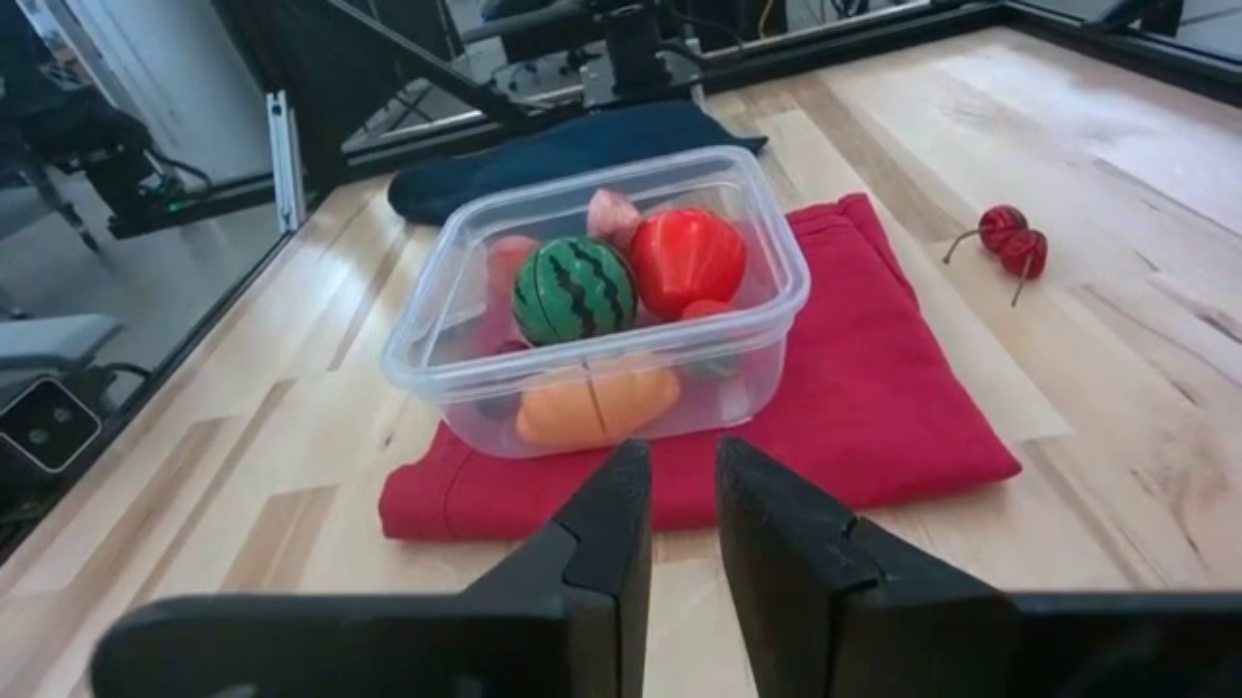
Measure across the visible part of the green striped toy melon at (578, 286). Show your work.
Physical size ≈ 5.6 cm
Edge pixels: (515, 299), (629, 276)
Apparent size = √((629 − 515)² + (299 − 276)²) = 116 px
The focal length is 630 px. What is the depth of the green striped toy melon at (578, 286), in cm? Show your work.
Distance = focal length × physical size ÷ apparent size = 630 × 5.6 ÷ 116 = 30.4 cm
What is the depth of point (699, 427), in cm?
26.6
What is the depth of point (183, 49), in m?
3.126
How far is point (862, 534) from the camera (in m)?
0.070
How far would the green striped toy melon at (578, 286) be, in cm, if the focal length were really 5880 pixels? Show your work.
Distance = focal length × physical size ÷ apparent size = 5880 × 5.6 ÷ 116 = 283.9 cm
